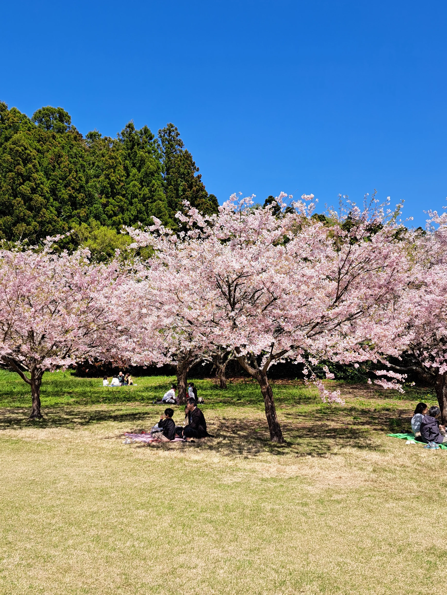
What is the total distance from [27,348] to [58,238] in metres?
8.11

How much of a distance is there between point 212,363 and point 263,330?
21.7 metres

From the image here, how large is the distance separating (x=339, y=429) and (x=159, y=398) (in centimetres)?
1033

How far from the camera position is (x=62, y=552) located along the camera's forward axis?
18.6 feet

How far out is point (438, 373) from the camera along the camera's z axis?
13.9 m

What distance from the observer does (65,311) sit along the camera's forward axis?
1544 cm

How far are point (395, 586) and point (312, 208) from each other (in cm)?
1020

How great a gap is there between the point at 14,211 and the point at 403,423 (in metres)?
44.6

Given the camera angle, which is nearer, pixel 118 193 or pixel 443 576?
pixel 443 576

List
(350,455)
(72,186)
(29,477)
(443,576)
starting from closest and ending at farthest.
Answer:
(443,576)
(29,477)
(350,455)
(72,186)

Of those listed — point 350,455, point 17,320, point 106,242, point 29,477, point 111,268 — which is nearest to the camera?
point 29,477

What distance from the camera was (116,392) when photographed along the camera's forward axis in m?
24.7

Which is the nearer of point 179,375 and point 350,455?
point 350,455

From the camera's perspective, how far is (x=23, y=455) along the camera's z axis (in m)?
10.9

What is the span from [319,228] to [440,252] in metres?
9.35

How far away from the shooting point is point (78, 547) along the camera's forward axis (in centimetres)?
582

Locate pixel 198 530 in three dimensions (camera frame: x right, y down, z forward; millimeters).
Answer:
(-369, 3423, 6375)

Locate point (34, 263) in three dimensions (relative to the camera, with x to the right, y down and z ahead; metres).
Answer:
(-7.17, -1.27, 16.47)

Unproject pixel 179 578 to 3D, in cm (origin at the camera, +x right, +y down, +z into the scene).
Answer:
(-51, 329, 508)

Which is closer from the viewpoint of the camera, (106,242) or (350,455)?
(350,455)

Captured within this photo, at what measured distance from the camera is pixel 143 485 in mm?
8492

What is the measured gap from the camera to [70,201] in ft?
167

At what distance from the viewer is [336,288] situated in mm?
12148
